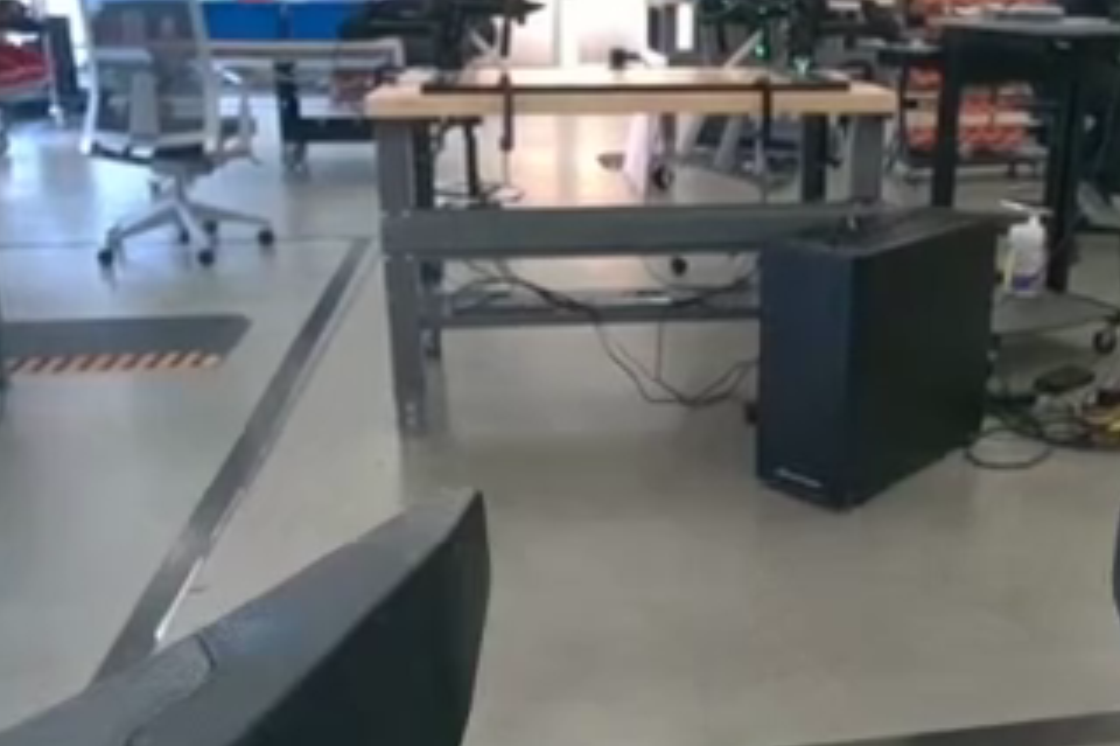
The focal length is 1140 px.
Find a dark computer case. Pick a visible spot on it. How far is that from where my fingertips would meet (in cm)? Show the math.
Where the fingertips would meet: at (808, 542), depth ≈ 11.0 cm
Dark computer case: at (876, 285), depth ≈ 216.8 cm
Ahead = object depth − fingertip depth = 216.8 − 11.0 = 205.8 cm
Right of the fingertips ≈ 32.1 cm
Down from the fingertips ≈ -13.0 cm
Straight-line distance = √(ahead² + right² + down²) = √(205.8² + 32.1² + (-13.0)²) = 208.7 cm
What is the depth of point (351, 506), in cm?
218.6
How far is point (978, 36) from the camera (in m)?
2.978
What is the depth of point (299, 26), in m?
3.380
